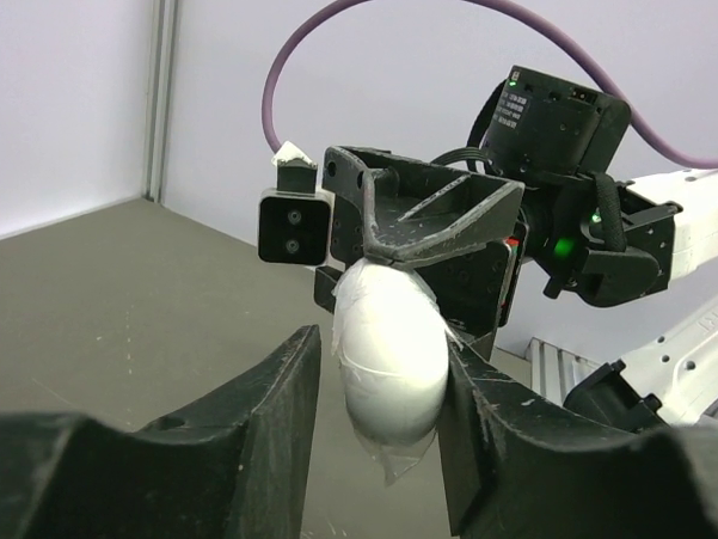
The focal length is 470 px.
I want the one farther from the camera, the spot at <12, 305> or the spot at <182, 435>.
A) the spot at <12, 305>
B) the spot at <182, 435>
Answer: A
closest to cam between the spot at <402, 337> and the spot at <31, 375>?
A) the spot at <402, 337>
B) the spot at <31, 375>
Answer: A
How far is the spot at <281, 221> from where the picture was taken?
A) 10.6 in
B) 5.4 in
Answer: A
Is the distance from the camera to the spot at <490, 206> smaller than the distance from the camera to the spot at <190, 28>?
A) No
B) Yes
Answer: B
